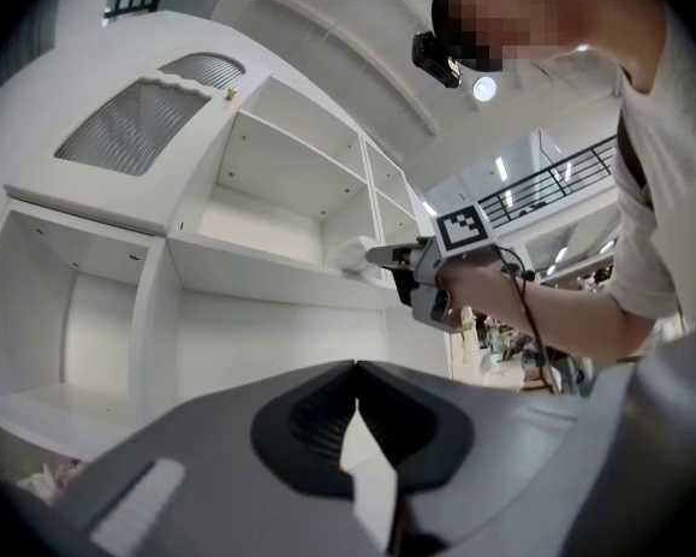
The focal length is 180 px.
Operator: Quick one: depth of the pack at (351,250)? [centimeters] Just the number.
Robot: 32.0
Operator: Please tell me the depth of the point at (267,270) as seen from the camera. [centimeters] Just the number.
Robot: 26.3
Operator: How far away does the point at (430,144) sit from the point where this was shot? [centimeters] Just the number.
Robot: 402.9
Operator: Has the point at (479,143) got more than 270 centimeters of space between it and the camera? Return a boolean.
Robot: true
